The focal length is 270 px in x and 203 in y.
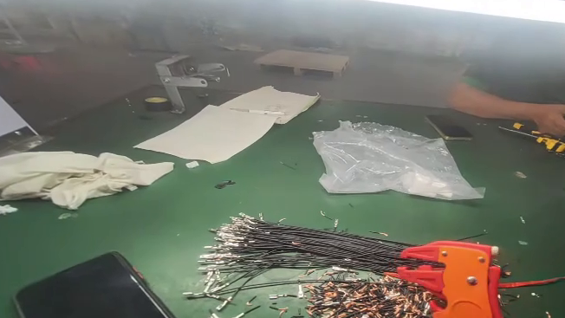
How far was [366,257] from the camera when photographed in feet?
0.96

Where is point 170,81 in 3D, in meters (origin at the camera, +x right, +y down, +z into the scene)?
(-0.219, -0.213, 0.710)

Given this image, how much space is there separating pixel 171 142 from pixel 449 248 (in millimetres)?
541

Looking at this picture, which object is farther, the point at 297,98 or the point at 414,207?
the point at 297,98

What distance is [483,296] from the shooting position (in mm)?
139

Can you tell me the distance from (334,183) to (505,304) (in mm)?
293

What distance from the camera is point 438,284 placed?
162 millimetres

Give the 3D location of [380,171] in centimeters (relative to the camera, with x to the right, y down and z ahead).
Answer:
(14.9, 2.4, 40.1)

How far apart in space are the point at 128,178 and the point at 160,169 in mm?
56

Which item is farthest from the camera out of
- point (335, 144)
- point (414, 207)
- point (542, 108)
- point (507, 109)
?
point (507, 109)

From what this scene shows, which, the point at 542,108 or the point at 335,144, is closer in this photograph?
the point at 335,144

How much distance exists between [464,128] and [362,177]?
17.06 inches

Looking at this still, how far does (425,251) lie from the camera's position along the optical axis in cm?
18.1

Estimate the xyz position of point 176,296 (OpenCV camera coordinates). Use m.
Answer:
(-0.102, 0.182, 0.292)

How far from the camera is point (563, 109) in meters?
0.51

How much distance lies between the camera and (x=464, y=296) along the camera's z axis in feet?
0.48

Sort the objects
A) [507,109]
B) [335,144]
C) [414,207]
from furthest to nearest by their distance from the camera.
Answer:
[507,109] → [335,144] → [414,207]

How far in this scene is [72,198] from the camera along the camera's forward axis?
43.3 cm

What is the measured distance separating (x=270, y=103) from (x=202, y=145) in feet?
0.90

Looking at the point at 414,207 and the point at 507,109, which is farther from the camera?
the point at 507,109

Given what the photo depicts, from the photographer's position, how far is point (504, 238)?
293 mm

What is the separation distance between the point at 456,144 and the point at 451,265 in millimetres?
497

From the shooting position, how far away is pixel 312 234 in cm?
33.0
